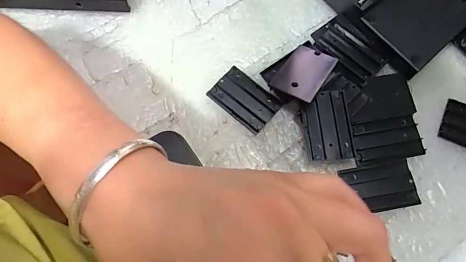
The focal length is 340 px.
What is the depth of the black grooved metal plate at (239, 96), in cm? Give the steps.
Endpoints: (219, 79), (270, 120)
Physical size: about 5.4 cm
Apparent size = sqrt((270 - 219)^2 + (120 - 79)^2) = 65 px
Distance from the camera = focal length * physical size / apparent size = 340 * 5.4 / 65 = 28.2 cm
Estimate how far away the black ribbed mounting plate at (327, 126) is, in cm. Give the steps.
Endpoints: (321, 91), (331, 161)
Physical size: about 5.4 cm
Apparent size = sqrt((331 - 321)^2 + (161 - 91)^2) = 71 px
Distance from the camera = focal length * physical size / apparent size = 340 * 5.4 / 71 = 25.9 cm
